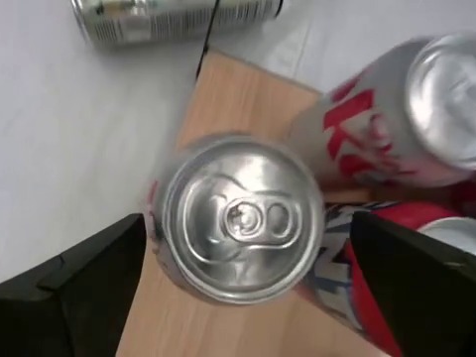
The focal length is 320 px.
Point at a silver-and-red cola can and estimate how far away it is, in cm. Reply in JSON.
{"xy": [418, 124], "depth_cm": 12.4}
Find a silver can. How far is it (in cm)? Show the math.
Pixel: (235, 212)
Opposite edges: (208, 298), (260, 142)
Apparent size = sqrt((260 - 208)^2 + (298 - 142)^2) = 164 px
Actual size: about 5.4 cm
Depth = focal length * actual size / apparent size = 320 * 5.4 / 164 = 10.5 cm
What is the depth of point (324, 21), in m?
0.307
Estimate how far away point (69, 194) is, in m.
0.253
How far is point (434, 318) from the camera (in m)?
0.074
